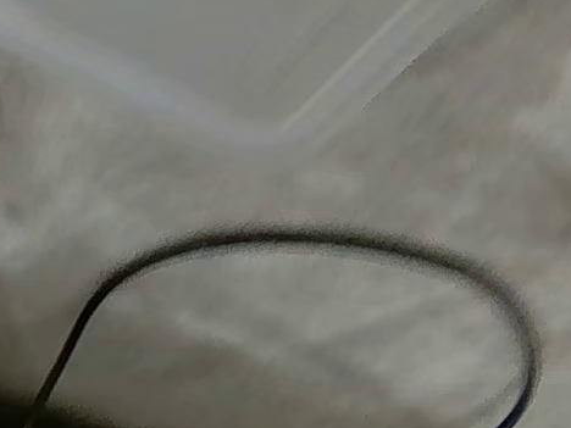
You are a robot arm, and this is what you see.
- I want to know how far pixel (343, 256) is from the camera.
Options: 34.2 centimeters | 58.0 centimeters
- 34.2 centimeters
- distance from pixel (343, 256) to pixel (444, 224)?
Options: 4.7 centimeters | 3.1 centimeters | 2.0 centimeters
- 4.7 centimeters
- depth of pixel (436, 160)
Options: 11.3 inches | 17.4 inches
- 11.3 inches
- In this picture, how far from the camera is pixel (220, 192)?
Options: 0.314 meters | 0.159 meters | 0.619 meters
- 0.314 meters
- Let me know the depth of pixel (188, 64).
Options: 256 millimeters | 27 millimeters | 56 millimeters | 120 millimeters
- 256 millimeters
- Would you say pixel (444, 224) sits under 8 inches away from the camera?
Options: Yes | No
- No
